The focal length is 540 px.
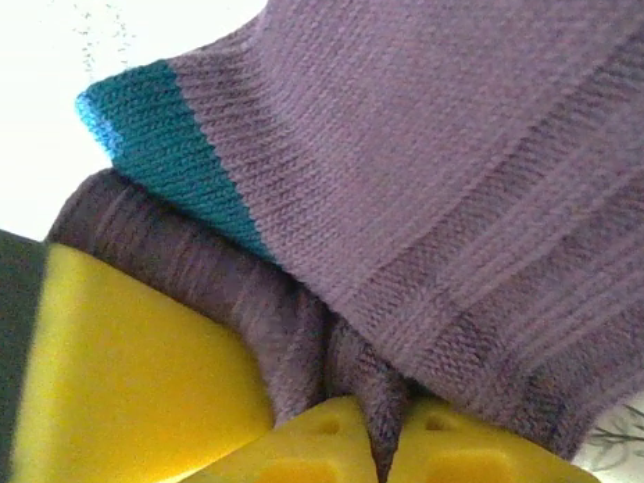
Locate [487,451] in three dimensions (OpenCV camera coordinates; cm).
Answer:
(2.2, 2.8, 7.0)

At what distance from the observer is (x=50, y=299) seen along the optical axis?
7.3cm

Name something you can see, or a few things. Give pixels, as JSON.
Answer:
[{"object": "teal toe band", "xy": [163, 145]}]

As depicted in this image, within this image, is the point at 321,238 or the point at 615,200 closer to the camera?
the point at 615,200

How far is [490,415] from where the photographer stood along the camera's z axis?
0.256ft

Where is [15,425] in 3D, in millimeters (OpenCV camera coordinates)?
(-36, 21, 67)

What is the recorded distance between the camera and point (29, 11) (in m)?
0.148

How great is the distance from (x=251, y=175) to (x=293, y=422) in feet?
0.128

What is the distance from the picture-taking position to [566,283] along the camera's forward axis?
6.9 centimetres

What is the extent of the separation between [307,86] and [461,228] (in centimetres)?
3.1

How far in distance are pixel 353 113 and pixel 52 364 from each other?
0.169 feet

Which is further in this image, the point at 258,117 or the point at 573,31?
the point at 258,117

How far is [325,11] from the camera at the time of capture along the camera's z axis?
0.076m

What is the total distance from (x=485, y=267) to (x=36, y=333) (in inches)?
2.34

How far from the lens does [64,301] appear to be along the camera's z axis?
0.073 metres

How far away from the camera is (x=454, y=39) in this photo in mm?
66

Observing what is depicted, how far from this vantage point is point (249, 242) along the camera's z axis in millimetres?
93
